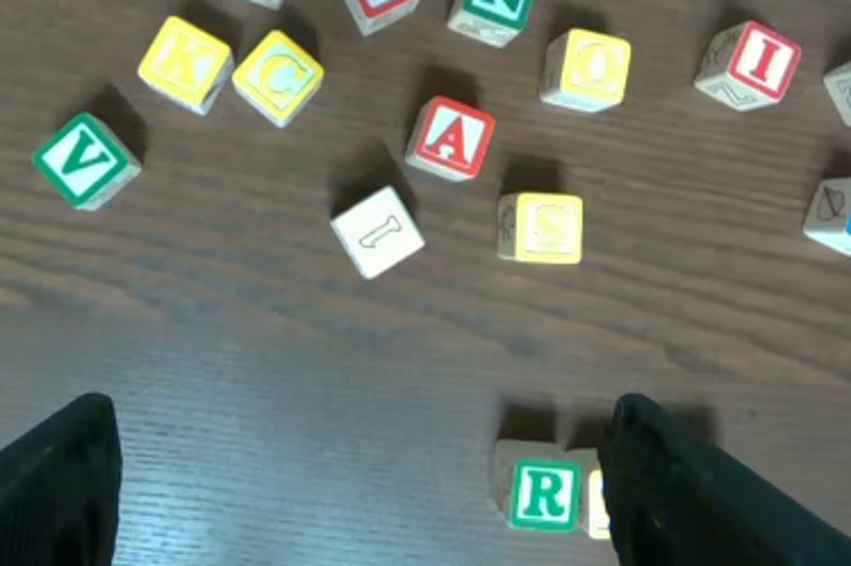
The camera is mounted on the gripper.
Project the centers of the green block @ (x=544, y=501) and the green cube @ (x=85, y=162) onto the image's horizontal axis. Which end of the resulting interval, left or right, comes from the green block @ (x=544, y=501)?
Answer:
Right
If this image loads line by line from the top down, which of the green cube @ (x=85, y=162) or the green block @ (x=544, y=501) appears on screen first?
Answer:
The green cube
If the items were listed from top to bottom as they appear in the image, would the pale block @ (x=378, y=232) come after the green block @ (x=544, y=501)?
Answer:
No
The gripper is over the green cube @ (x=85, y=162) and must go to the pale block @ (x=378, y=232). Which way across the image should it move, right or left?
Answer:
Right
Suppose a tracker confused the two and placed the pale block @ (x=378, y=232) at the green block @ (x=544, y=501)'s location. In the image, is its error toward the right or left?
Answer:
Right
